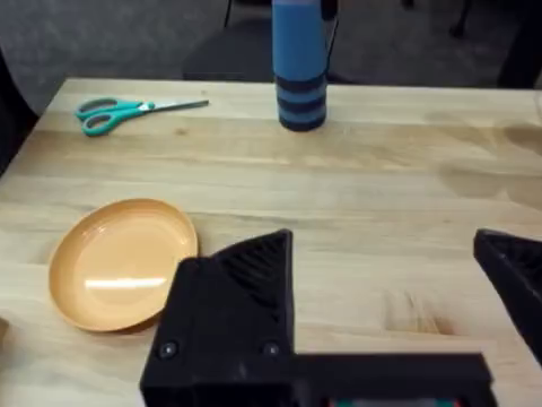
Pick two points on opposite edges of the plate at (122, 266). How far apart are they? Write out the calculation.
True size ≈ 17.9 cm
Edges: (78, 327), (159, 200)
Size in the image = √((159 − 78)² + (327 − 200)²) = 151 px
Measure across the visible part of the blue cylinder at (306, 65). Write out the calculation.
True size ≈ 7.4 cm
Edges: (272, 65), (326, 65)
Size in the image = 326 − 272 = 54 px
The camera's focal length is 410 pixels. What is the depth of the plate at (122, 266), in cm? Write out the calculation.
Distance = focal length × true size ÷ size in the image = 410 × 17.9 ÷ 151 = 48.6 cm
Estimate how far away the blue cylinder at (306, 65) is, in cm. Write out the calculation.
Distance = focal length × true size ÷ size in the image = 410 × 7.4 ÷ 54 = 56.2 cm
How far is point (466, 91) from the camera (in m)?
0.665
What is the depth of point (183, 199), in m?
0.573
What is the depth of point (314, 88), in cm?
57.9
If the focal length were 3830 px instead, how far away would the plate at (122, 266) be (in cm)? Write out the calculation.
Distance = focal length × true size ÷ size in the image = 3830 × 17.9 ÷ 151 = 454.0 cm
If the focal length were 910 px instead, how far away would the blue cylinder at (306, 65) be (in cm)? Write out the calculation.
Distance = focal length × true size ÷ size in the image = 910 × 7.4 ÷ 54 = 124.7 cm
